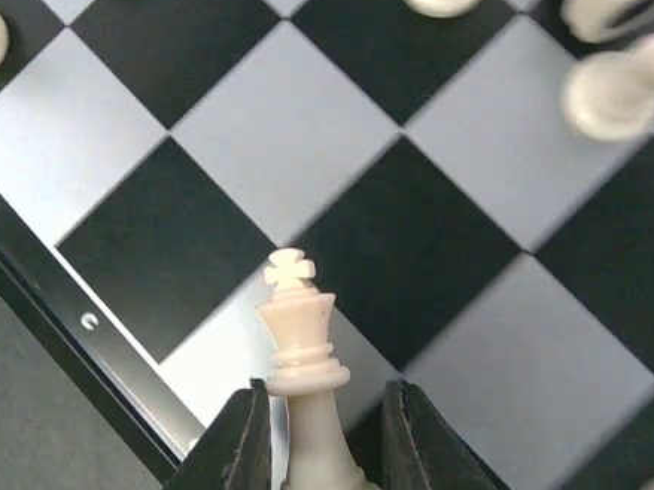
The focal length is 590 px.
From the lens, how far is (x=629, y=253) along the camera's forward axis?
0.104 m

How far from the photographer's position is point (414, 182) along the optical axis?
107 mm

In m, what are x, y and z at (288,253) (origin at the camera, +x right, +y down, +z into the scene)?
(-0.006, 0.001, 0.095)

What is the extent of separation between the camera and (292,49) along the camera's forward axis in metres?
0.110

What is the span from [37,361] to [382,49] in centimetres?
9.8

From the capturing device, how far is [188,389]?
109 millimetres

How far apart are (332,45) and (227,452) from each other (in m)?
0.075

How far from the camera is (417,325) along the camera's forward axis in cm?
10.6

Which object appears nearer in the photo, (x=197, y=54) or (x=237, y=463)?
(x=237, y=463)

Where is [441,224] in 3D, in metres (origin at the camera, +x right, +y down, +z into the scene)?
(0.021, -0.004, 0.106)

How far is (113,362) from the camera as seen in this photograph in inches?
4.32

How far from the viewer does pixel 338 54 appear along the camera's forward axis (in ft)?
0.358

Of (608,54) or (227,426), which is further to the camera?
(608,54)

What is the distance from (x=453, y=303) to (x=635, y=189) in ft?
0.125

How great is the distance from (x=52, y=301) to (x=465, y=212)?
0.080m

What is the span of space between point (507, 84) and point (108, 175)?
0.254ft

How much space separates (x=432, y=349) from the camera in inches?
4.16

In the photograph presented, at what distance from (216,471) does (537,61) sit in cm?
8.8

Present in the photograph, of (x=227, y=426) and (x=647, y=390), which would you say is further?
(x=647, y=390)

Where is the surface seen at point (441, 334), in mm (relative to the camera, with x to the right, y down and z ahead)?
(20, 16, 106)

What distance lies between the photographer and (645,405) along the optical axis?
0.103 metres
